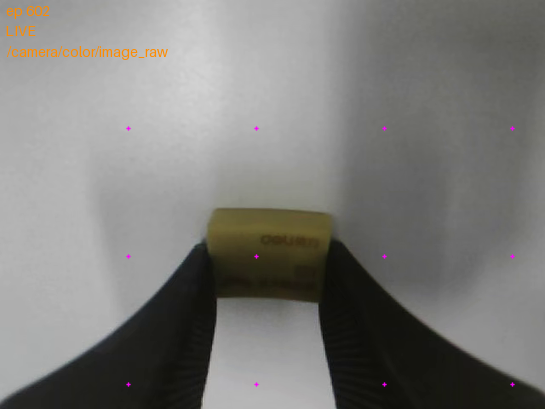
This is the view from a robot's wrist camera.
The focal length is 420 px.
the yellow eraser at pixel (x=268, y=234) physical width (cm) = 3.0
